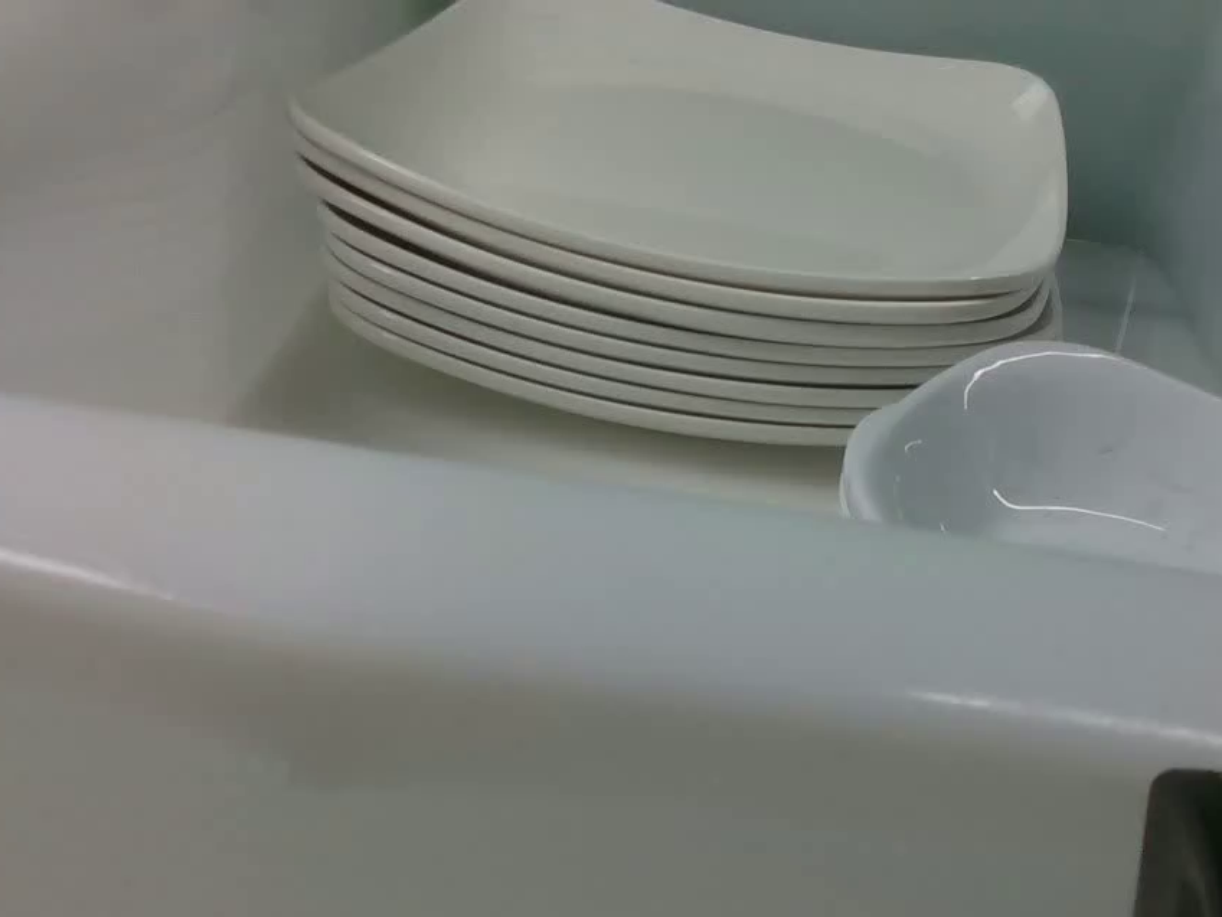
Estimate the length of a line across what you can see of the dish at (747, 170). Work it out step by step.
Real span ≈ 23.0 cm
Edge pixels: (333, 76), (1063, 211)
Span in pixels = √((1063 - 333)² + (211 - 76)²) = 742 px
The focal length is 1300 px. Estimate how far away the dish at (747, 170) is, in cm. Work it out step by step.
Distance from the camera = focal length × real span / span in pixels = 1300 × 23.0 / 742 = 40.3 cm
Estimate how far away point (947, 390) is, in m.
0.28
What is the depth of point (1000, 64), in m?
0.56
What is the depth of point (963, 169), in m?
0.46
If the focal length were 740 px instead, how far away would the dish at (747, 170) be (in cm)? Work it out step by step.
Distance from the camera = focal length × real span / span in pixels = 740 × 23.0 / 742 = 22.9 cm
